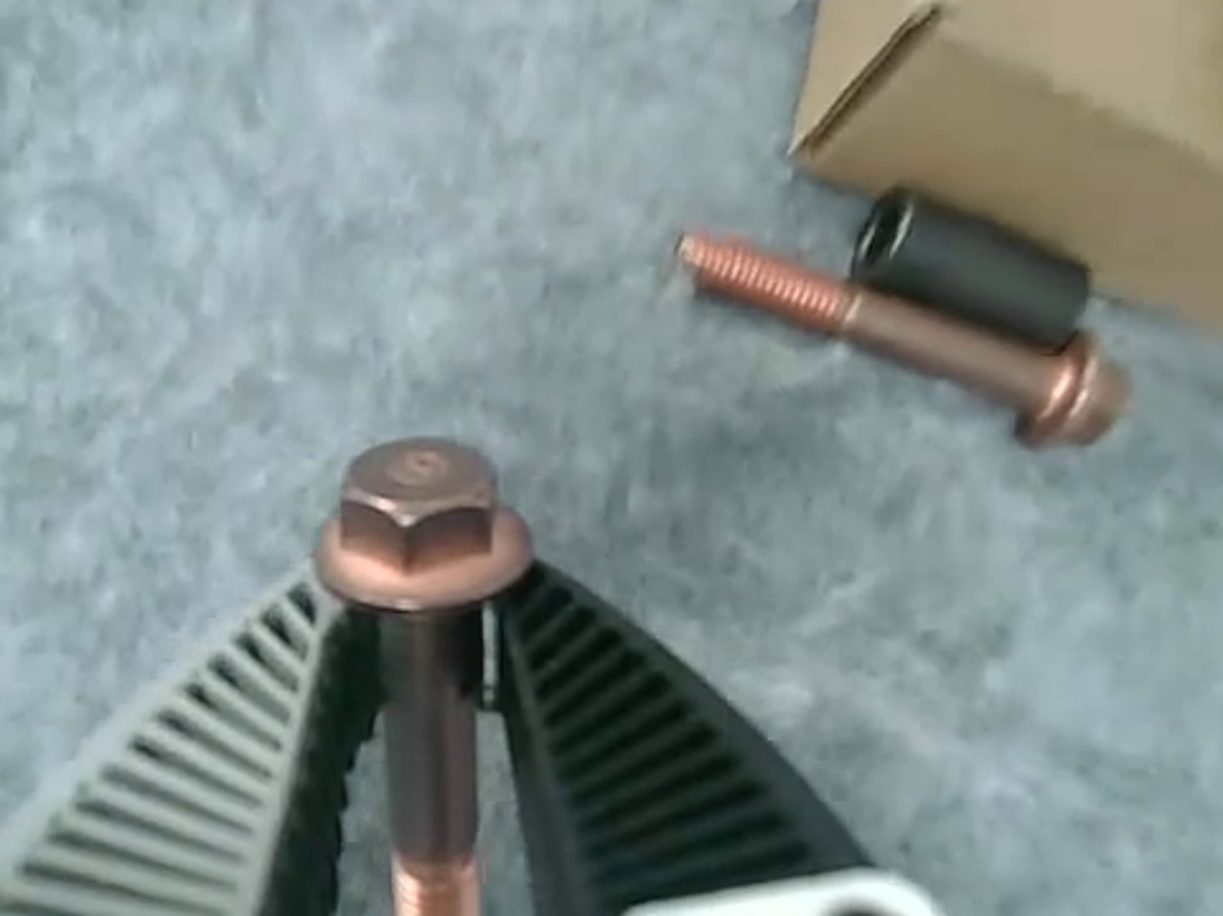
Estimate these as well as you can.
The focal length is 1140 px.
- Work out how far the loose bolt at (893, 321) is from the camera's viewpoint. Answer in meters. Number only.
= 0.186
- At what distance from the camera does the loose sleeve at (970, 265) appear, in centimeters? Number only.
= 18.2
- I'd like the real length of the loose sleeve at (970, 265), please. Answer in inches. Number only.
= 1.5
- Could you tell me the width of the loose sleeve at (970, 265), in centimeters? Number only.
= 1.6
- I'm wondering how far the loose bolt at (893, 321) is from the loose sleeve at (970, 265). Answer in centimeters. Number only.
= 1.4
